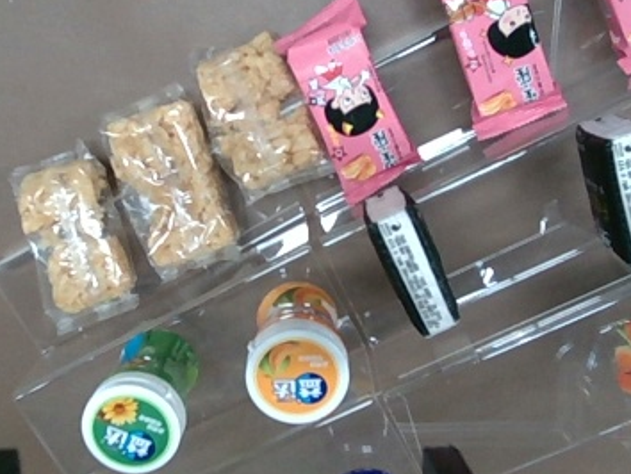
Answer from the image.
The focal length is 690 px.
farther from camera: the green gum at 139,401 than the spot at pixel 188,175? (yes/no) no
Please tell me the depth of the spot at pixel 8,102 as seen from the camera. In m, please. about 0.495 meters
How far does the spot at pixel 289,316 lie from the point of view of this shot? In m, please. about 0.379 meters
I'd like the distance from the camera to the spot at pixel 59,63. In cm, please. about 48.8 centimeters
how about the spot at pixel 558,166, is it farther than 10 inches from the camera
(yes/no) yes
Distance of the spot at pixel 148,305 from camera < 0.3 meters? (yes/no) no
